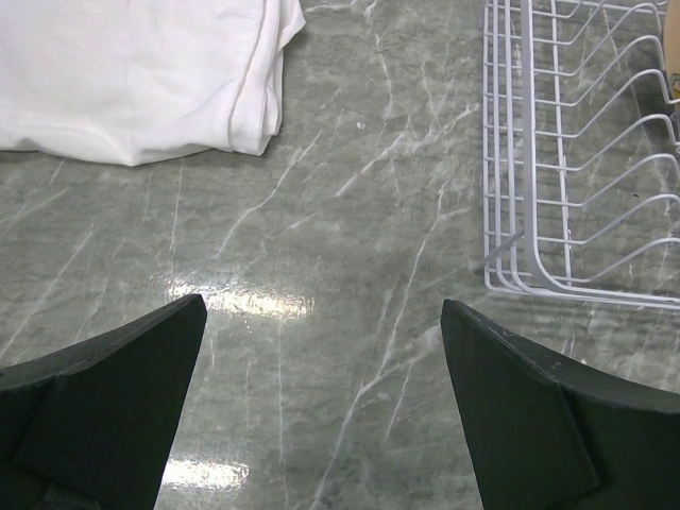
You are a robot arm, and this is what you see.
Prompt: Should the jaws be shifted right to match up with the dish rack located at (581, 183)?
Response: Yes

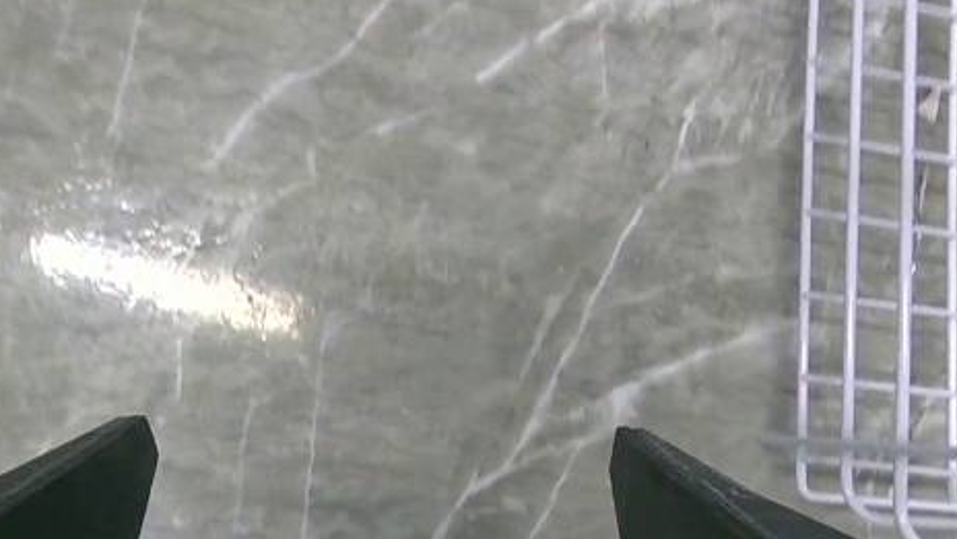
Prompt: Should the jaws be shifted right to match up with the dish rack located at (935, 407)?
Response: Yes

